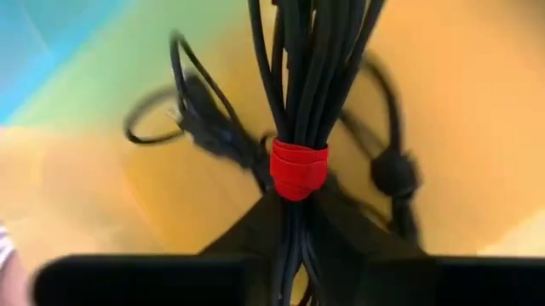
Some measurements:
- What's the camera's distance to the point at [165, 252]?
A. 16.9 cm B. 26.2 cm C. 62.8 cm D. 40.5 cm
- A
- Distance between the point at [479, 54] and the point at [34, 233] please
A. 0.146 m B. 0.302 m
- B
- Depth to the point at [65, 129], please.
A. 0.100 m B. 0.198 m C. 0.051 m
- B
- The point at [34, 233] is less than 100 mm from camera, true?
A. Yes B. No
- B
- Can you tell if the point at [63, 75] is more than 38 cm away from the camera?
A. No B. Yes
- A
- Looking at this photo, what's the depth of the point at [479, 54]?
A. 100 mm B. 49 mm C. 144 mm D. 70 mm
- C
